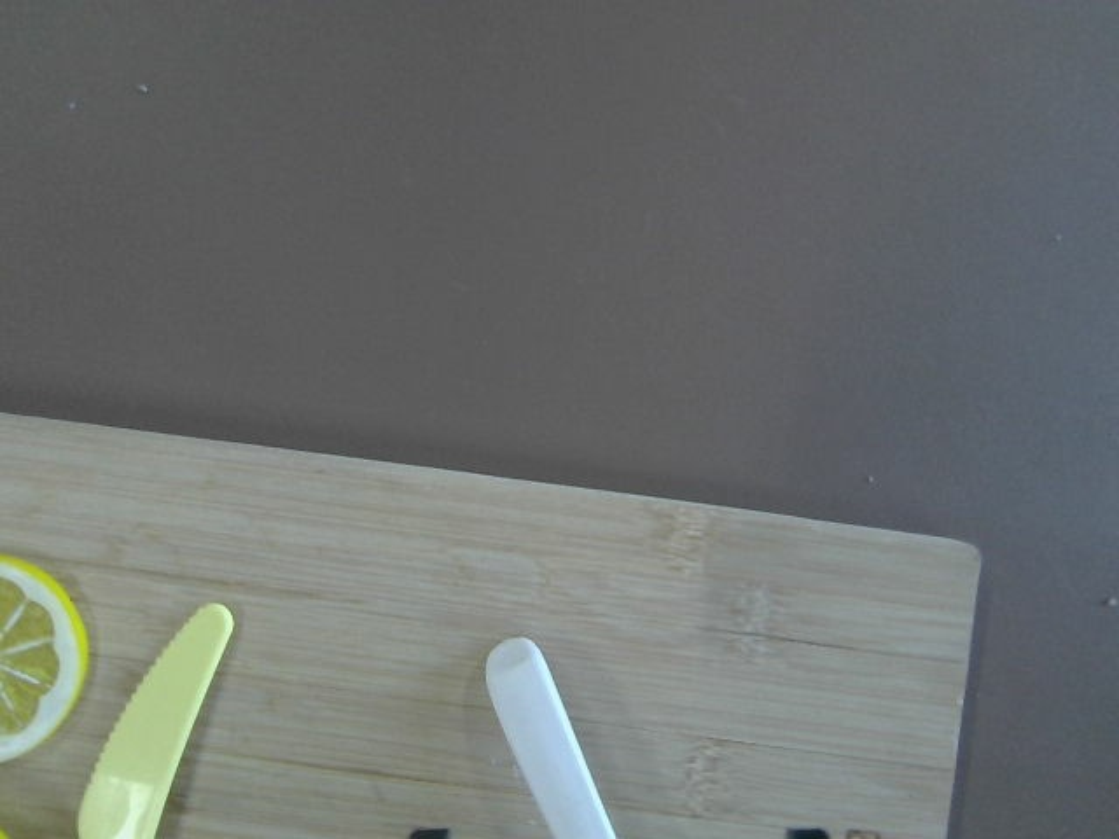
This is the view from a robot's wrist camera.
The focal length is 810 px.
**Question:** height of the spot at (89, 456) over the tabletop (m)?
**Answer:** 0.016 m.

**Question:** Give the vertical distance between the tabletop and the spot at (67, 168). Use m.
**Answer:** 0.000 m.

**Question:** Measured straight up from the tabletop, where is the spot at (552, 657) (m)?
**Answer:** 0.015 m.

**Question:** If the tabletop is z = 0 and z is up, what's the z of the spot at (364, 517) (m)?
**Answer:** 0.015 m.

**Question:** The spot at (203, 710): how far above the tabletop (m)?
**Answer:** 0.017 m.

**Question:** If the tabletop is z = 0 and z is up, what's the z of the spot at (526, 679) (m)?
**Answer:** 0.025 m.

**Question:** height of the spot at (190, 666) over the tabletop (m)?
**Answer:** 0.020 m.

